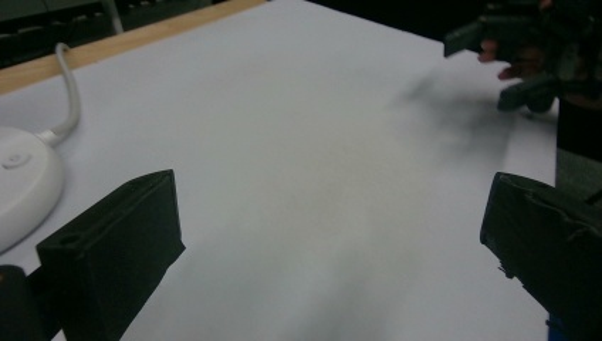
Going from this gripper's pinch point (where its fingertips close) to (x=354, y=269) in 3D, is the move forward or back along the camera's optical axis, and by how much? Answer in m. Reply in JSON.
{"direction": "forward", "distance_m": 0.100}

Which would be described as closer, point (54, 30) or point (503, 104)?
point (503, 104)

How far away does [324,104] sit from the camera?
1.163ft

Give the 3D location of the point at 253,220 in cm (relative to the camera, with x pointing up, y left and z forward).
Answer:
(-3.8, 3.6, 23.4)

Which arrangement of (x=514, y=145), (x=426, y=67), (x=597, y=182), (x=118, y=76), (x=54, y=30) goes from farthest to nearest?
(x=54, y=30), (x=597, y=182), (x=426, y=67), (x=118, y=76), (x=514, y=145)

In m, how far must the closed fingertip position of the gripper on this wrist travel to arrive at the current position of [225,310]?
0.120

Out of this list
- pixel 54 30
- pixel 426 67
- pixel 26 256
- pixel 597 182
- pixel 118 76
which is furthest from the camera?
pixel 54 30

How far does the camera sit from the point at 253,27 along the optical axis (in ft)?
1.595

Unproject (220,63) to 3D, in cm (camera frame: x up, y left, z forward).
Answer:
(13.9, 10.4, 39.8)

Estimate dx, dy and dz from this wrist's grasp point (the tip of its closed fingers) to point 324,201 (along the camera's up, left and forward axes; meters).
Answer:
(-0.017, -0.010, 0.141)

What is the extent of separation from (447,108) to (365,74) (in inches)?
4.50

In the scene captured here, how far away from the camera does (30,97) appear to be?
0.312 meters

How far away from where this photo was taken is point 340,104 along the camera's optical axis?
358mm

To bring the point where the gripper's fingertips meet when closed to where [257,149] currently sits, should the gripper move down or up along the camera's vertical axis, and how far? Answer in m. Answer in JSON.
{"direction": "up", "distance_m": 0.027}

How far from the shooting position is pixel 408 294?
20.4cm

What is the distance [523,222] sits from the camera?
0.073 metres

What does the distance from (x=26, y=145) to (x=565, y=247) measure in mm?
305

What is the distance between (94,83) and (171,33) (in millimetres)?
166

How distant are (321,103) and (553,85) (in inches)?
8.38

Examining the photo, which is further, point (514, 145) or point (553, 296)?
point (514, 145)

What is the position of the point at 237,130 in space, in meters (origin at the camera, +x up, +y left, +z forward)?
(0.041, 0.063, 0.307)

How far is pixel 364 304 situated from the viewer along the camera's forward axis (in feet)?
0.646

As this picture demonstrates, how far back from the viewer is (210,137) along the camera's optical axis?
297 mm

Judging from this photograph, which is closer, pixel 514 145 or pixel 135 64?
pixel 514 145

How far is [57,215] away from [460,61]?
20.66 inches

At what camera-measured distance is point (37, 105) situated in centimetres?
30.3

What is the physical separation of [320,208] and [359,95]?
7.23 inches
